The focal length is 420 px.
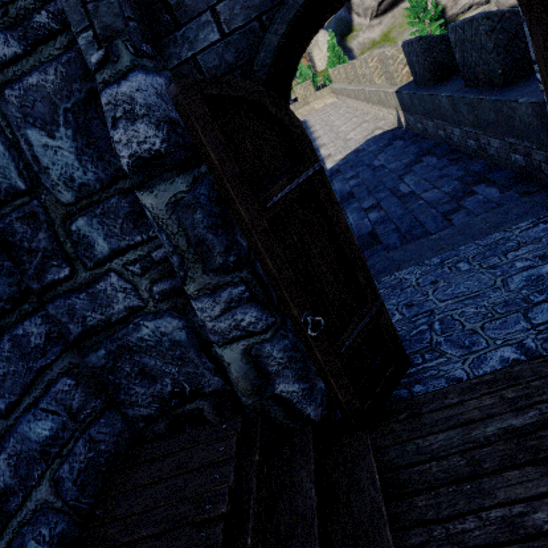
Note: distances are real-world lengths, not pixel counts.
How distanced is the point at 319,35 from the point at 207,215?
62227 millimetres

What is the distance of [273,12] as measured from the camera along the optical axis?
257 cm

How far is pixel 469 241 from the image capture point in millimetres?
4796

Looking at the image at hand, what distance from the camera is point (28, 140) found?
254cm

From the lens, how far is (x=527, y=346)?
3216 millimetres

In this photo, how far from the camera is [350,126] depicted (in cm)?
1625

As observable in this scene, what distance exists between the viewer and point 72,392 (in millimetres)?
2962

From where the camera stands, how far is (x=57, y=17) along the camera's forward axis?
2256mm

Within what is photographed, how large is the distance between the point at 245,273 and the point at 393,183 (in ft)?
19.6

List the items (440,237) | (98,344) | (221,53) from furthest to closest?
(440,237) > (98,344) > (221,53)

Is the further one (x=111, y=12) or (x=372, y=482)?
(x=372, y=482)

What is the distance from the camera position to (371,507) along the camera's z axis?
8.22 ft

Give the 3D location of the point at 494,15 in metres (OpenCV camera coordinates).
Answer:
(2.78, -3.29, 5.48)

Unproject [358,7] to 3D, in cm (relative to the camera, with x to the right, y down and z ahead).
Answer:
(1175, -3800, 5994)

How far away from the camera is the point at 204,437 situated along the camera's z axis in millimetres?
2895

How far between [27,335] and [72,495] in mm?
1078

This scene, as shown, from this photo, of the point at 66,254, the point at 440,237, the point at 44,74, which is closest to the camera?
the point at 44,74

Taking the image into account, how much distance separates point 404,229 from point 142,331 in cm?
409

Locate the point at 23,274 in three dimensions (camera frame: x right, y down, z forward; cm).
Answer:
(-174, 0, 281)

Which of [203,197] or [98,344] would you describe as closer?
[203,197]

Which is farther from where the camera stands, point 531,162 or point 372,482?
point 531,162

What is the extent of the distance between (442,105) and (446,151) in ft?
2.88

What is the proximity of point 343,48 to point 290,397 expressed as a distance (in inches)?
2590
